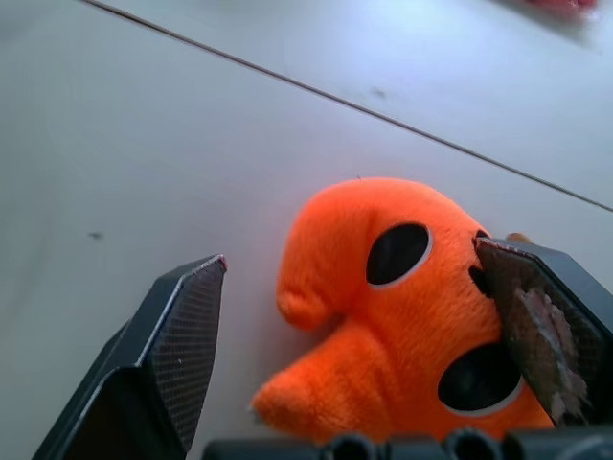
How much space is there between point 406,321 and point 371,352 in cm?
1.2

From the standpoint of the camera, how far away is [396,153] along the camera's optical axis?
17.5 centimetres

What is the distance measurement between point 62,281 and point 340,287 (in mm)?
84

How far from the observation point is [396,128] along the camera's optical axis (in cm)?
18.4

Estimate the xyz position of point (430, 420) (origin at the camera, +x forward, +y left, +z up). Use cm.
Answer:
(9.3, -3.2, -4.7)

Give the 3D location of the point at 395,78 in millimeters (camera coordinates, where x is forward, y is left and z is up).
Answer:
(203, -50, 82)

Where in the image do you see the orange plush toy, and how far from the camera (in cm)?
(403, 307), 10.1 cm

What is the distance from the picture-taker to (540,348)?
0.247ft

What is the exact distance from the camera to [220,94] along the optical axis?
165mm

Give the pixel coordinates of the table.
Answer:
(145, 145)

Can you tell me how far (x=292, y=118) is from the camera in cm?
16.9

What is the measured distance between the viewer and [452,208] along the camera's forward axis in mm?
115

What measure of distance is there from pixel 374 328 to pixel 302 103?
0.114 meters

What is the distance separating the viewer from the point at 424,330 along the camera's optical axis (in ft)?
0.313

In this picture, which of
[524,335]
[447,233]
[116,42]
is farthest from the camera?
[116,42]

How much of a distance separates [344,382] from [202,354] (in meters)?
0.037

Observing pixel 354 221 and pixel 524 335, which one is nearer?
pixel 524 335

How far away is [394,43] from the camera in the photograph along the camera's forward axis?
0.718 feet

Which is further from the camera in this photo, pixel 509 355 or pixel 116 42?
pixel 116 42
